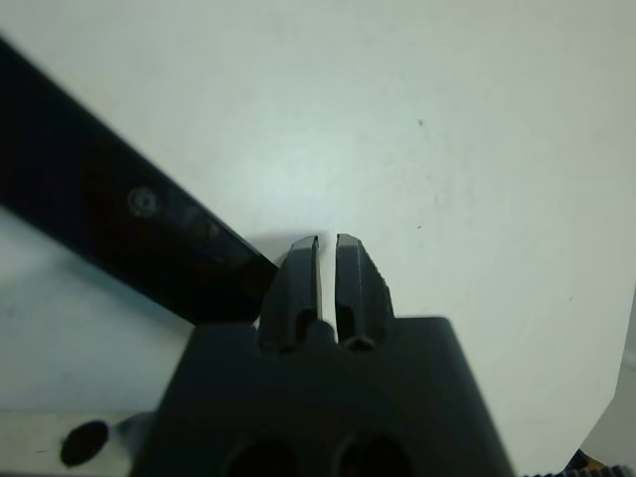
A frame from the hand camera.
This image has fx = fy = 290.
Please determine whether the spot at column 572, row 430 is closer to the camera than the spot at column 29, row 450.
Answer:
nope
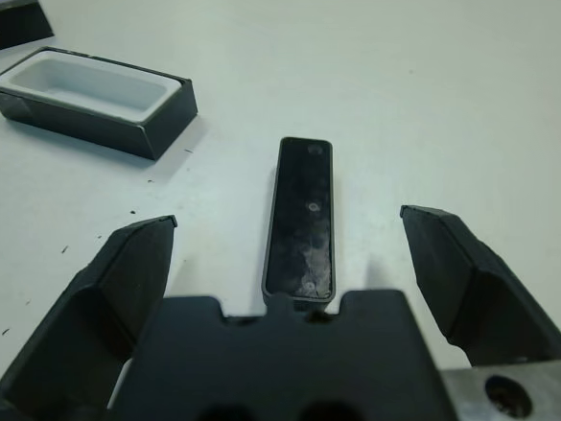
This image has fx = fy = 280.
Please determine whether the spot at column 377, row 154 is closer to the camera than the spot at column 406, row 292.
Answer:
nope
